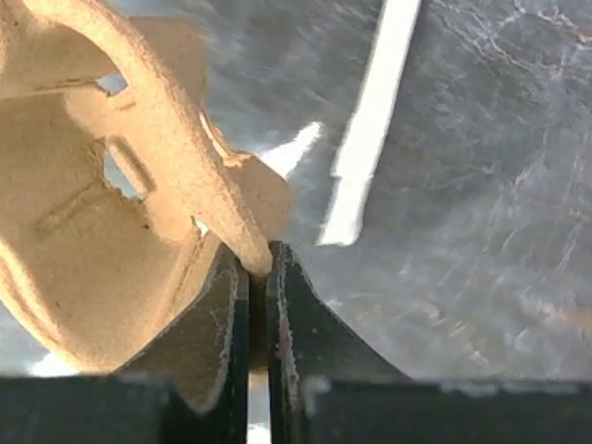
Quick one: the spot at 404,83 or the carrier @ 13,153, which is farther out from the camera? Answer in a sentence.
Of the carrier @ 13,153 and the spot at 404,83, the one sitting further away is the spot at 404,83.
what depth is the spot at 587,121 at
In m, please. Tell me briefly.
The spot at 587,121 sits 0.244 m from the camera.
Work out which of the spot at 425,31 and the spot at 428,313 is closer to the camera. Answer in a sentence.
The nearer to the camera, of the spot at 425,31 and the spot at 428,313, is the spot at 425,31.
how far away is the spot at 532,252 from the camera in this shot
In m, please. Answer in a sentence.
The estimated depth of the spot at 532,252 from the camera is 0.269 m.
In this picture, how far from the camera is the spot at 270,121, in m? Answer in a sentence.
Measured from the camera, the spot at 270,121 is 0.261 m away.
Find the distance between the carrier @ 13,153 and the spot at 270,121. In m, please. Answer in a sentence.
The spot at 270,121 lies at a distance from the carrier @ 13,153 of about 0.115 m.
